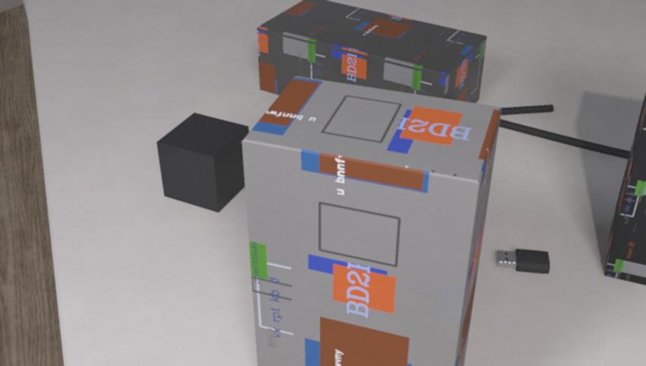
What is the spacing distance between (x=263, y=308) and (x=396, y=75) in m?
0.310

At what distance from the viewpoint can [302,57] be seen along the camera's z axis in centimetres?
67.4

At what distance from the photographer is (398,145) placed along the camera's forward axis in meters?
0.319

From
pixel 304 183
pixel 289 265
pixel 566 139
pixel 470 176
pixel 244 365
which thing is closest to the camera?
pixel 470 176

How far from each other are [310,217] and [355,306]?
50mm

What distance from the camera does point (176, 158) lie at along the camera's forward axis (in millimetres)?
551

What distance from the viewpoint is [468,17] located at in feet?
2.835

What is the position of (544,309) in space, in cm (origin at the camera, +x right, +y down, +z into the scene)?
(13.7, 7.8, 47.7)

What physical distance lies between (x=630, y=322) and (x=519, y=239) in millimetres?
95

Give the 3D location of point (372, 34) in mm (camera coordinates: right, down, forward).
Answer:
(43, -129, 669)

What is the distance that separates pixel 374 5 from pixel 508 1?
159 mm

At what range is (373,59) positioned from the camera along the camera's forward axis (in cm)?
63.5

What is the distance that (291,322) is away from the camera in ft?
1.225

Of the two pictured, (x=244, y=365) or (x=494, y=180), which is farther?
(x=494, y=180)

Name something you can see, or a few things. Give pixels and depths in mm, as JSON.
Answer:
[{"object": "cube", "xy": [203, 162], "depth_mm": 540}]

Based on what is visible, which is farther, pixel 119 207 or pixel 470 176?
pixel 119 207

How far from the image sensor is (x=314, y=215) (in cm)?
33.2

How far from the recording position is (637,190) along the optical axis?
46.2 cm
